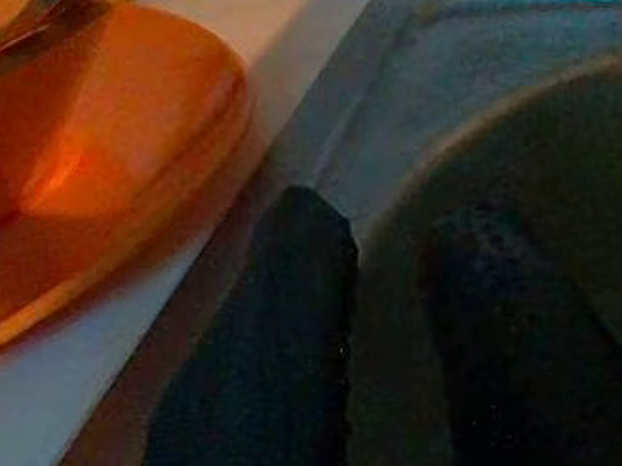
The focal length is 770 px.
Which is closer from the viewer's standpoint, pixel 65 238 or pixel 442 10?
pixel 65 238

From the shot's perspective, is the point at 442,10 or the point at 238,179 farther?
the point at 442,10

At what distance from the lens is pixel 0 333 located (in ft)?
0.471

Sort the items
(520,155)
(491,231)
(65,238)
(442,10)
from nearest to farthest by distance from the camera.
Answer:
(491,231)
(65,238)
(520,155)
(442,10)

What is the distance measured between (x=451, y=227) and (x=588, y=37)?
14.8 centimetres

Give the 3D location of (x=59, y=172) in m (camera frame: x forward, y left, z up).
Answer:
(0.203, 0.067, 0.016)

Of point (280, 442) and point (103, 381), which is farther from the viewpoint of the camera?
point (103, 381)

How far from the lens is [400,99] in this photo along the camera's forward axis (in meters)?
0.207

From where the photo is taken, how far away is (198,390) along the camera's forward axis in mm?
69

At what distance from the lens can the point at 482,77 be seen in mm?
211

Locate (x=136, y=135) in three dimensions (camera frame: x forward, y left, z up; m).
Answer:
(0.207, 0.048, 0.027)

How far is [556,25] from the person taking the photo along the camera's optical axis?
0.729 ft

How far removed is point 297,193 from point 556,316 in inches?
1.65

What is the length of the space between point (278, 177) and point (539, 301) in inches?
4.62

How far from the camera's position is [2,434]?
14.4cm

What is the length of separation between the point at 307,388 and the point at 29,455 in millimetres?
91

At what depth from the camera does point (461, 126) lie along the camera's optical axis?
197 mm

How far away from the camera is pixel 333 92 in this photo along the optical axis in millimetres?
216

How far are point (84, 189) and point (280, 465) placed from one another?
0.490 ft

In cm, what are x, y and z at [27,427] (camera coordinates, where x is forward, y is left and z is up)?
(14.5, 5.2, -3.6)

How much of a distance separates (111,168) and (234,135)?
4.1cm

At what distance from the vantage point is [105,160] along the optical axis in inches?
8.05

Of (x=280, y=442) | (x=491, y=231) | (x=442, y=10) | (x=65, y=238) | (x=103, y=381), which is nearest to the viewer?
(x=280, y=442)
